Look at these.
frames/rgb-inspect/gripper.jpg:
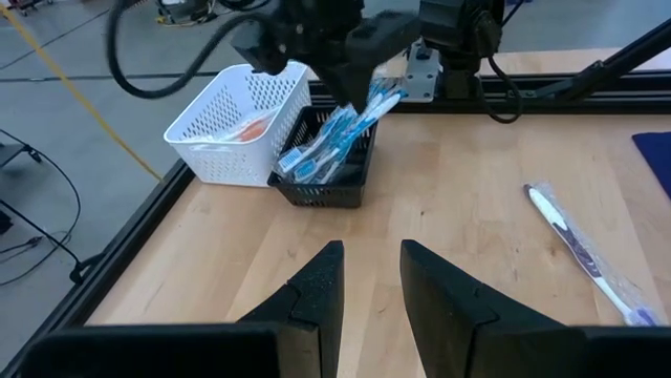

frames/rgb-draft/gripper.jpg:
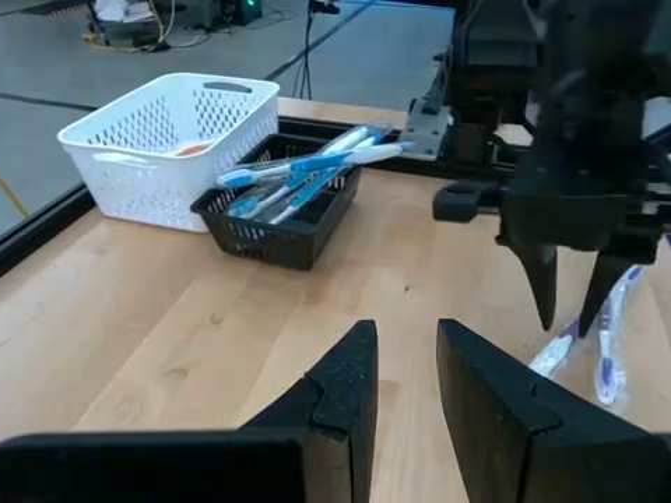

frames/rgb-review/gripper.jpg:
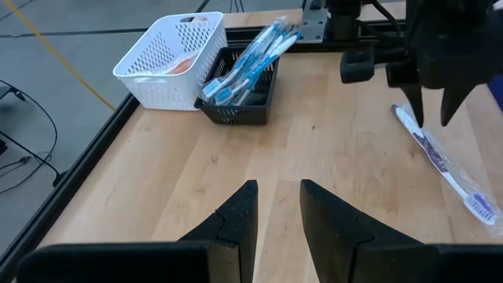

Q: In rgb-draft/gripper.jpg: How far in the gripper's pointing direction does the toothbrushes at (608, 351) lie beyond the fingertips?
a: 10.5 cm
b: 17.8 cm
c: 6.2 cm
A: b: 17.8 cm
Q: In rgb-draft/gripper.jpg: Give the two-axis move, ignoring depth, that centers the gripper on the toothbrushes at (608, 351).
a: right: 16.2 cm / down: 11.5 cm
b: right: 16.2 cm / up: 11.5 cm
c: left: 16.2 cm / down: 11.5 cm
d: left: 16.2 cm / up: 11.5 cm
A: a: right: 16.2 cm / down: 11.5 cm
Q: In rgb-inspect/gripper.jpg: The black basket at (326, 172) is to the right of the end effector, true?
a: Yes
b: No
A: b: No
